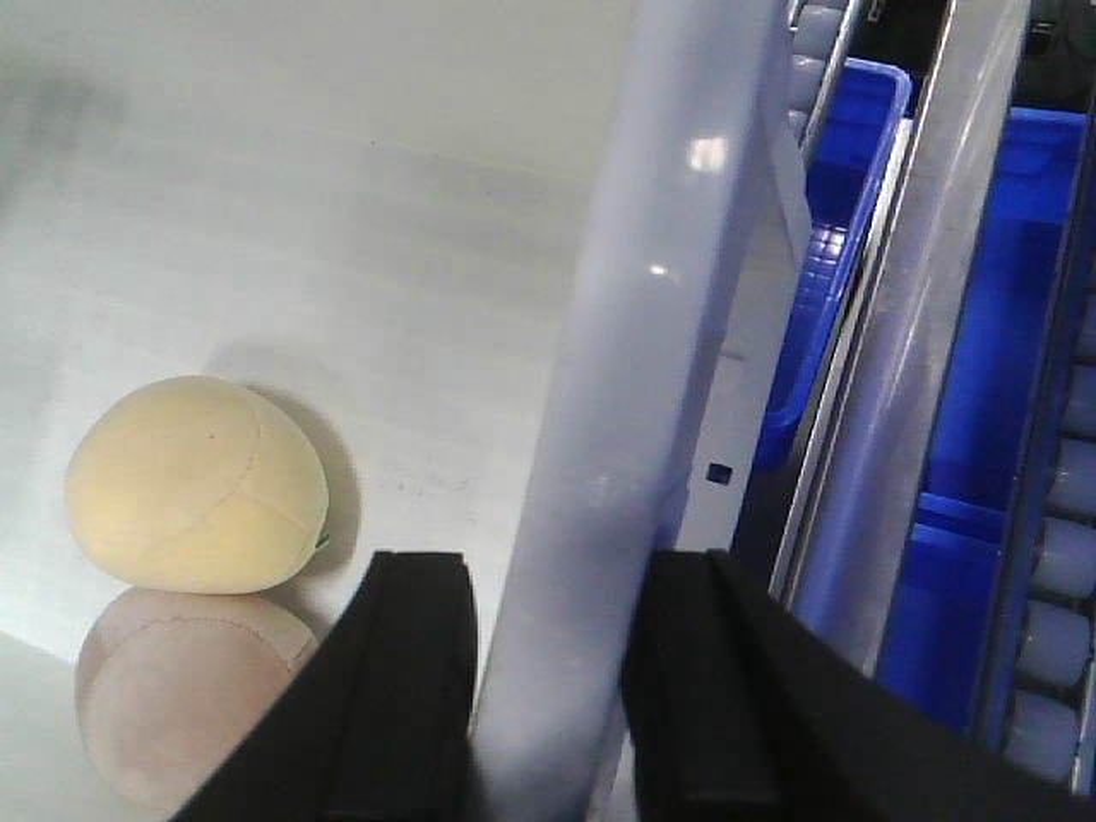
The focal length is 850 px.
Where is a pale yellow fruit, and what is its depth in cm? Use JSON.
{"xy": [196, 488], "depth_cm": 26.6}
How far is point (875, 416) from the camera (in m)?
0.34
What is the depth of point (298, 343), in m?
0.34
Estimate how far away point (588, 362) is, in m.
0.10
